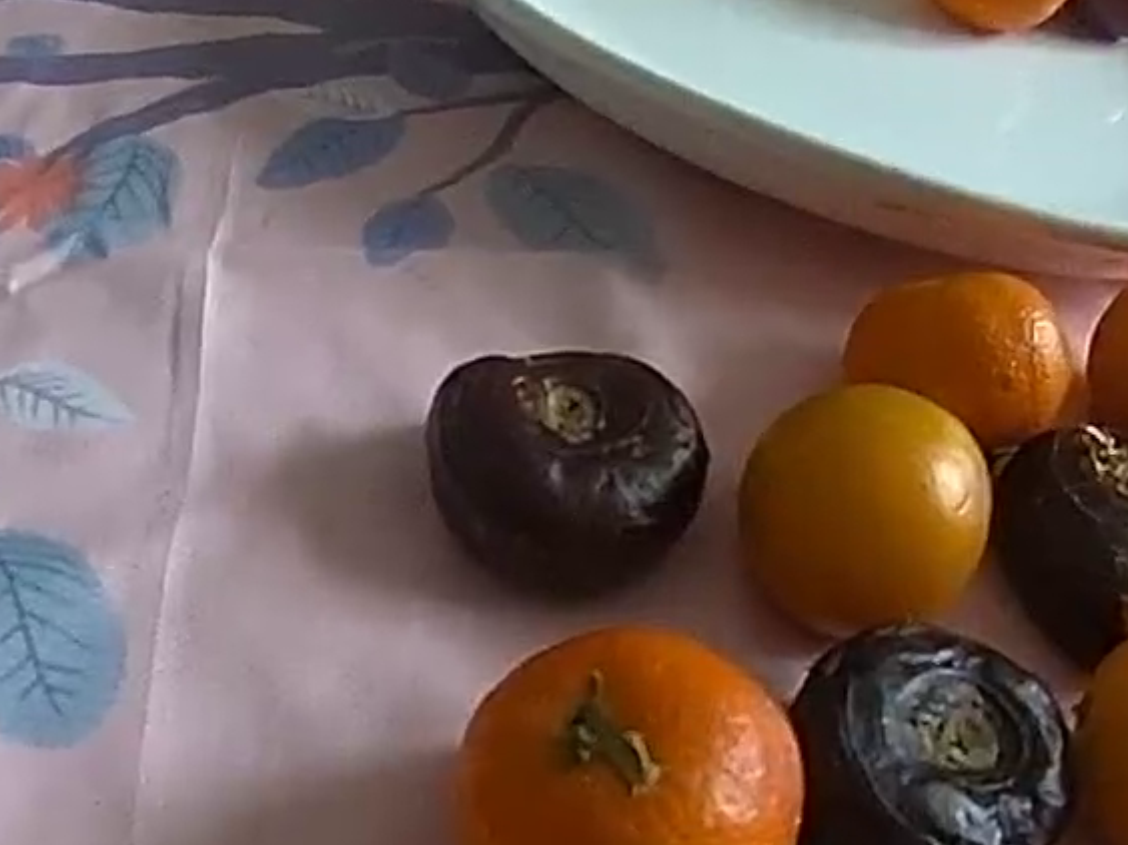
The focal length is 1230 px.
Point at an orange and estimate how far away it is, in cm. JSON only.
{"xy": [634, 787], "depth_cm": 12.6}
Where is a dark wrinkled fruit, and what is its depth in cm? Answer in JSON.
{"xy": [924, 733], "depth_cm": 14.7}
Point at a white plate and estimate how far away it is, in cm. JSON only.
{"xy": [746, 19], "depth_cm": 27.9}
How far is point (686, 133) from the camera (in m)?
0.213
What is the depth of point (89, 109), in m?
0.246
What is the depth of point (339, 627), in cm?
17.1
